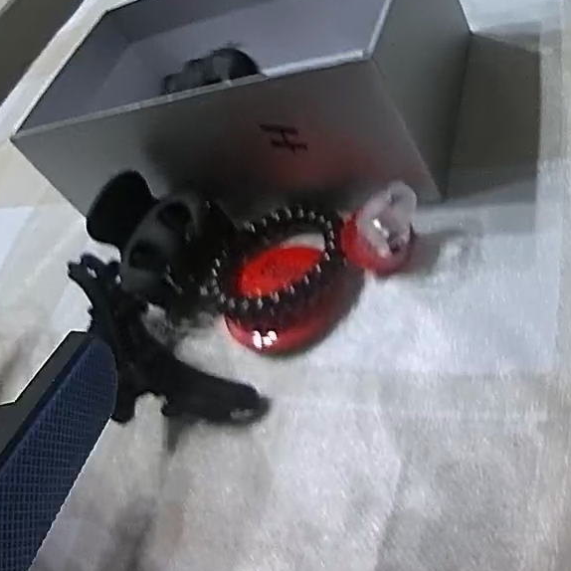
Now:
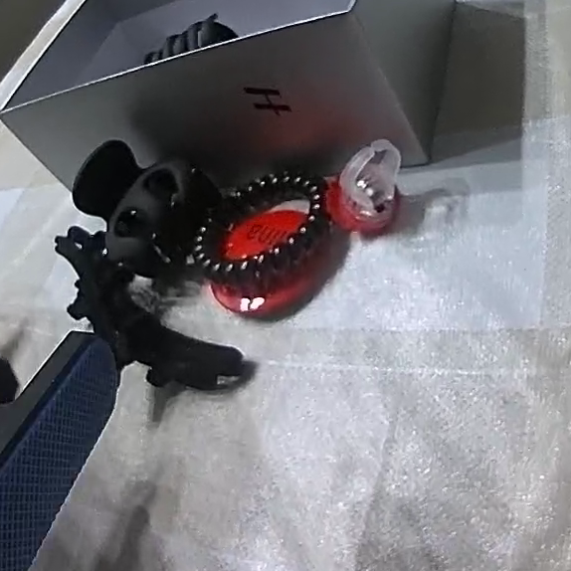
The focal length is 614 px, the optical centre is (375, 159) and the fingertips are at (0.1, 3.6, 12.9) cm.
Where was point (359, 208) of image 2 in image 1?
[374, 248]
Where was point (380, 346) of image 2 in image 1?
[393, 387]
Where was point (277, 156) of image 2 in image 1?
[292, 191]
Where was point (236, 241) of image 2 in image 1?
[250, 275]
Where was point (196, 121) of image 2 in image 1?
[211, 155]
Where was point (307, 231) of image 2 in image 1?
[322, 270]
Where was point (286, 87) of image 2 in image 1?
[304, 126]
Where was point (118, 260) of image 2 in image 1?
[133, 292]
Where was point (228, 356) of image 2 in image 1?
[242, 391]
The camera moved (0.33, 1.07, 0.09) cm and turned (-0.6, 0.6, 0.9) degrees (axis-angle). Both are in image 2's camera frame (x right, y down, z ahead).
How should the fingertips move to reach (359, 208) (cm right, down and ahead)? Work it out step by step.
Match in image 1: (374, 248)
Lens distortion: small
With the camera's turn undone = (374, 248) rotated by (0.6, -0.6, -0.9) degrees = (369, 242)
Disparity in y = 242 - 208 = 34 px
Pixels from centre = 242 - 159 = 83 px
Depth = (focal length * move down - pixels from centre * move ahead) / disparity = (614 * 1.07 - 83 * 0.09) / 34 = (656.98 - 7.47) / 34 = 649.51 / 34 = 19.1 cm
Right of the camera = (x - centre x) * depth / focal length = (359 - 375) * 19.1 / 614 = -0.5 cm
Down from the camera = (y - centre y) * depth / focal length = (208 - 159) * 19.1 / 614 = 1.5 cm
From the fingertips = (right, down, depth) - fingertips = (-0.5, 1.5, 19.1) - (0.1, 3.6, 12.9) = (-0.6, -2.1, 6.2) cm
Is that point where the fingertips would close? no
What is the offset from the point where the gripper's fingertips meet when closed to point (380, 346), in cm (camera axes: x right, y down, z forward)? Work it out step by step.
Match in image 1: (393, 387)
Lens distortion: too large to triangulate
Estimated depth ~ 16.8 cm
Right of the camera ~ 0.1 cm
Down from the camera ~ 5.3 cm
From the fingertips = (right, down, depth) - fingertips = (0.1, 5.3, 16.8) - (0.1, 3.6, 12.9) = (0.0, 1.7, 3.9) cm
Is that point where the fingertips would close? no
